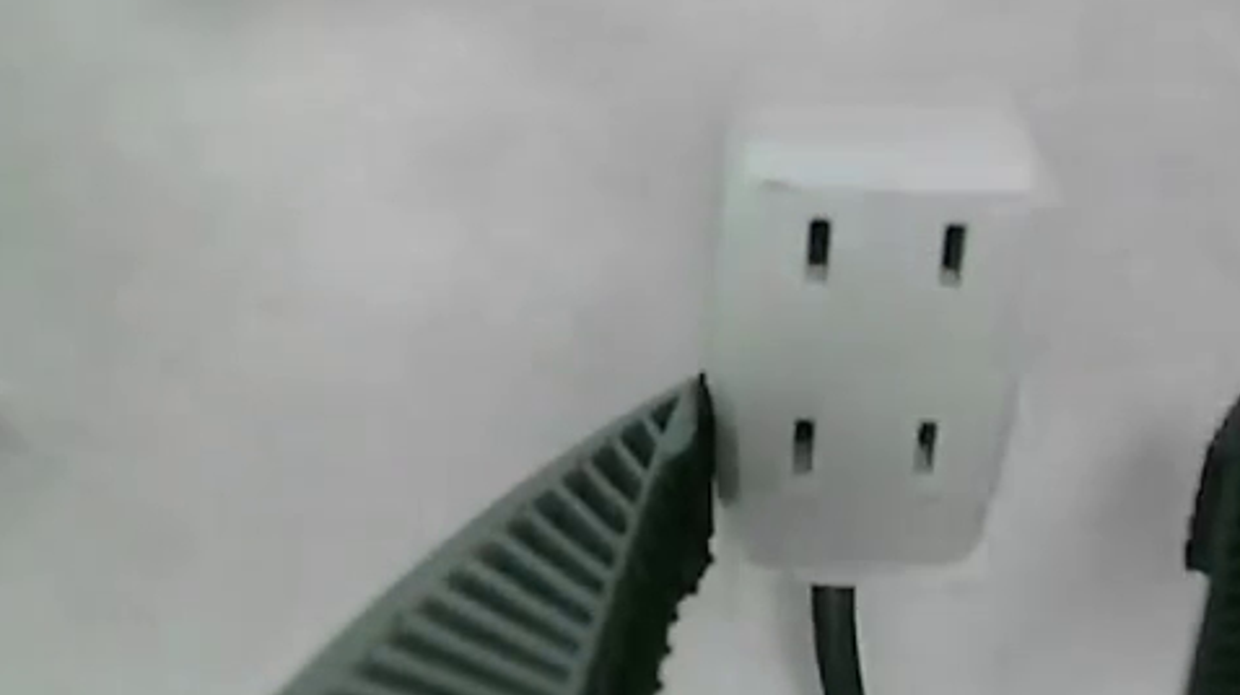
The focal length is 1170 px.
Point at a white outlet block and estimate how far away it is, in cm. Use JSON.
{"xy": [870, 341], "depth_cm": 11.3}
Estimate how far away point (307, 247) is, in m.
0.128
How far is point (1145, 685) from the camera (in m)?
0.154
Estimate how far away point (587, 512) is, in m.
0.101
